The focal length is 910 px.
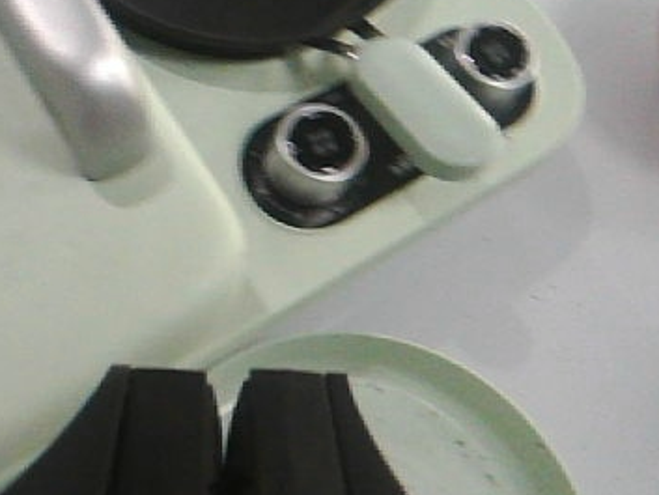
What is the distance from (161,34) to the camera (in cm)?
33.9

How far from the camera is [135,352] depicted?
0.256m

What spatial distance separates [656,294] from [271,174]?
205 mm

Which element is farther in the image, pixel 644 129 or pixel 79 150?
pixel 644 129

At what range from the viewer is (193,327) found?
269 millimetres

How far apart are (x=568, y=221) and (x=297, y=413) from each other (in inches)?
14.06

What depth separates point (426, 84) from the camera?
1.074 ft

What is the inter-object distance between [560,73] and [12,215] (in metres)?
0.245

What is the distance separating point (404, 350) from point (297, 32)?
131mm

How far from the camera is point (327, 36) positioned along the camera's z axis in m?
0.355

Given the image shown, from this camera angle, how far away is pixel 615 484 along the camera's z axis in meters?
0.394

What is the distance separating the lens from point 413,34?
15.16 inches

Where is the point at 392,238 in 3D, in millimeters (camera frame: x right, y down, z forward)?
(23, -4, 344)

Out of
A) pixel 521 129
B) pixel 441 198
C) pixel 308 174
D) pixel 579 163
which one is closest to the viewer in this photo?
pixel 308 174

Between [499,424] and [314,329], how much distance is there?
0.081m

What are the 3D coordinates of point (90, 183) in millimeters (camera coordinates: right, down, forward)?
(-70, -19, 263)

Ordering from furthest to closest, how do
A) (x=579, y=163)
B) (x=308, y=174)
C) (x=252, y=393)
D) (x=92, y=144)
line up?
1. (x=579, y=163)
2. (x=308, y=174)
3. (x=92, y=144)
4. (x=252, y=393)

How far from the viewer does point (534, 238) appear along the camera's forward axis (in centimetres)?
43.3

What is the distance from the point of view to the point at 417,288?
40.5 centimetres

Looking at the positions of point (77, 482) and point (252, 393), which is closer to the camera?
point (77, 482)

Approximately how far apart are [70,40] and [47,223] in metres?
0.054

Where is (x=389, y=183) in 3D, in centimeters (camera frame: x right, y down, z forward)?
(2.2, -2.4, 35.1)
